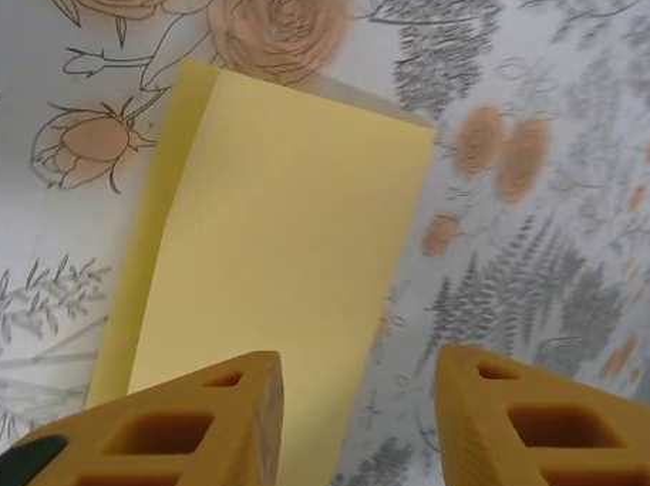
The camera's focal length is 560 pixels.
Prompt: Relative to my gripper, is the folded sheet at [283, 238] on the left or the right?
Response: left

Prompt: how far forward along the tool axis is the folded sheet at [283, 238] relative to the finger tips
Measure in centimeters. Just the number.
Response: 5.2

